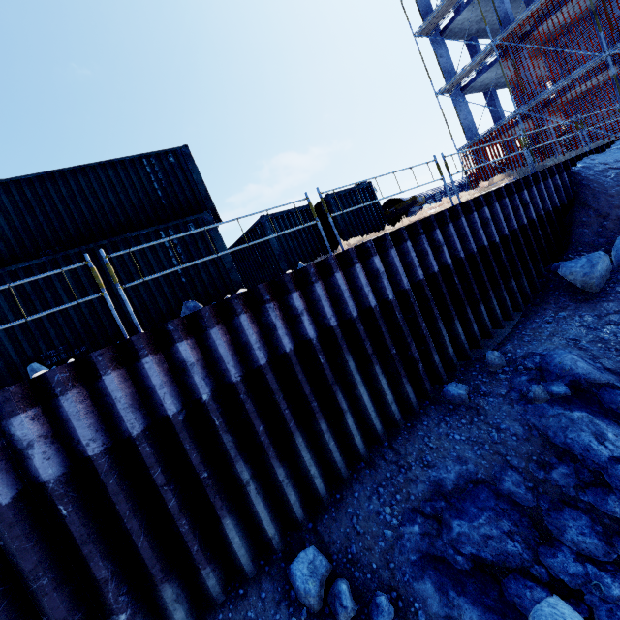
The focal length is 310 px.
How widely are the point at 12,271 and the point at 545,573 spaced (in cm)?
1081

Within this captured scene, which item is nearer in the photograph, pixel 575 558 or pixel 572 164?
pixel 575 558

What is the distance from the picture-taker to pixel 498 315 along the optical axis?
25.7ft

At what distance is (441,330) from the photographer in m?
6.92

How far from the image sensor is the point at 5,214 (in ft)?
26.0

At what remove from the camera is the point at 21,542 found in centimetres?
362

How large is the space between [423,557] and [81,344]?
7904 millimetres

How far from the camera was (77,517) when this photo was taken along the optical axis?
3.88 metres

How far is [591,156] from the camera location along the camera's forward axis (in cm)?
1076

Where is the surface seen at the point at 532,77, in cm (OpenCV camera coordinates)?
(1190, -1247, 1659)

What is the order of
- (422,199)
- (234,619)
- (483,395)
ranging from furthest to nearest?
1. (422,199)
2. (483,395)
3. (234,619)

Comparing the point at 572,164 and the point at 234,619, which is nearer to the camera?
the point at 234,619

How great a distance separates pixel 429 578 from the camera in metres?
4.18

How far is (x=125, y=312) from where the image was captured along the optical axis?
7.56 metres

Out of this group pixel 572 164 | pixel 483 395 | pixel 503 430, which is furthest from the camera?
pixel 572 164

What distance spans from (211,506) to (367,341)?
3728 millimetres

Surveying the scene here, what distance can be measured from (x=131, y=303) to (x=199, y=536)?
5.46 meters

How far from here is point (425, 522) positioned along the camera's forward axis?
473cm

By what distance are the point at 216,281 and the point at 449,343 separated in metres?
6.12

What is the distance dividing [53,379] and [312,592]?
4.43 m

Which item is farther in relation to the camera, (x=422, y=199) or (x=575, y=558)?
(x=422, y=199)

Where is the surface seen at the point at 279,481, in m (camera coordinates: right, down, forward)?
(-0.49, 2.78, 5.02)

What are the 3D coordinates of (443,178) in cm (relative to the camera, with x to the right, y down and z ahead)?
(347, -342, 808)
